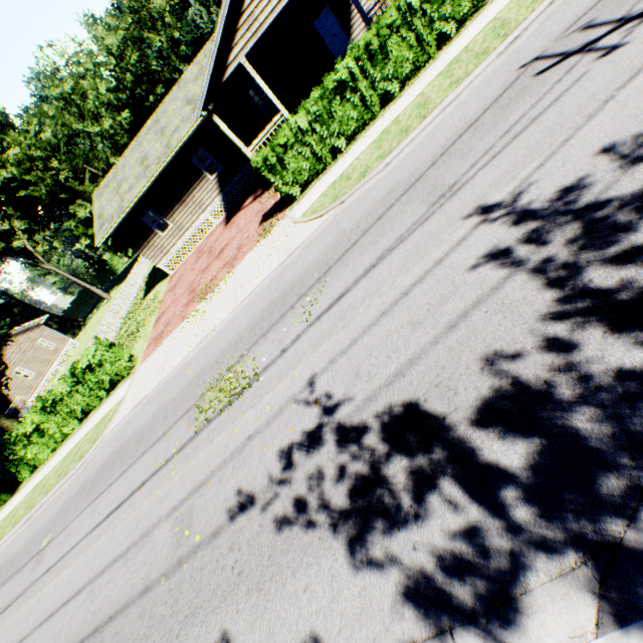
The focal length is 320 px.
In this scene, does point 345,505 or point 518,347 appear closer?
point 518,347

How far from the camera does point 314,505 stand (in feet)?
15.1

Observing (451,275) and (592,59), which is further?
(592,59)

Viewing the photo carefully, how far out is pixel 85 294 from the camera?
230ft

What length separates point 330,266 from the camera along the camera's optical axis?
26.7 ft

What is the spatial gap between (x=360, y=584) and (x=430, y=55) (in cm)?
1477

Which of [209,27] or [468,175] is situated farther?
[209,27]

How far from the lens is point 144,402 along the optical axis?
11.9 meters

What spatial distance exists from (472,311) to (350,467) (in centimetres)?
282

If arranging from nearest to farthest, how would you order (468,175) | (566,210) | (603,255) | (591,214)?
(603,255), (591,214), (566,210), (468,175)

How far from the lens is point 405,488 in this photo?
3.88 m

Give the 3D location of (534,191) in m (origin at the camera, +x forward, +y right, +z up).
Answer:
(5.06, 3.36, 2.05)

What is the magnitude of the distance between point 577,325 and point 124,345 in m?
22.9

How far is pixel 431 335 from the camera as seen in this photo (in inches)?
191

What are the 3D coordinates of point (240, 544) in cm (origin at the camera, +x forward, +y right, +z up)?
(512, -129, -355)

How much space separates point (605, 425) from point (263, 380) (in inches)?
231

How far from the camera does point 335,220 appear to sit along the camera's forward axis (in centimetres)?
943

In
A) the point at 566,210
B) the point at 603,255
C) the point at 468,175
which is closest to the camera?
the point at 603,255

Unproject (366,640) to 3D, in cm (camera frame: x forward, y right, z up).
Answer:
(331, 46, -328)

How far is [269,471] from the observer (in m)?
5.57

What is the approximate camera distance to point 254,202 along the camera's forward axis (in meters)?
17.9

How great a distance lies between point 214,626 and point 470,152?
9.48 m

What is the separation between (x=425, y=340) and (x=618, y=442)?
2.42 meters
